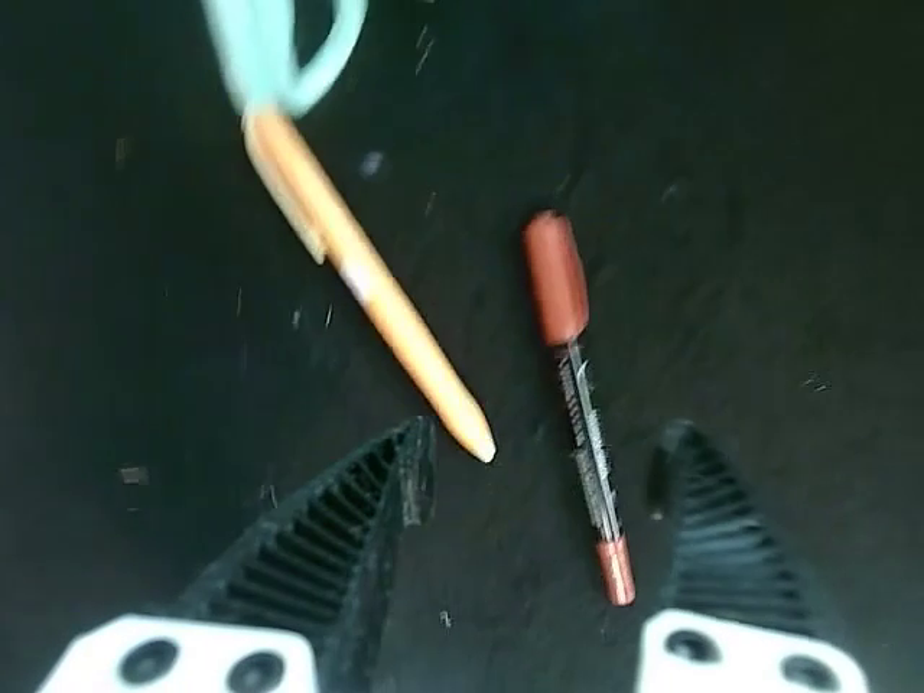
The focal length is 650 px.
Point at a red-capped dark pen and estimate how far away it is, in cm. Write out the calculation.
Position in the image: (559, 288)
Endpoints: (545, 211), (617, 604)
Span in pixels = sqrt((617 - 545)**2 + (604 - 211)**2) = 400 px
True span ~ 14.9 cm
Depth = focal length * true span / span in pixels = 650 * 14.9 / 400 = 24.2 cm
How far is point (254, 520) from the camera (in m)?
0.227
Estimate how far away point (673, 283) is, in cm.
24.5
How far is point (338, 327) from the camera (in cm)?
22.6
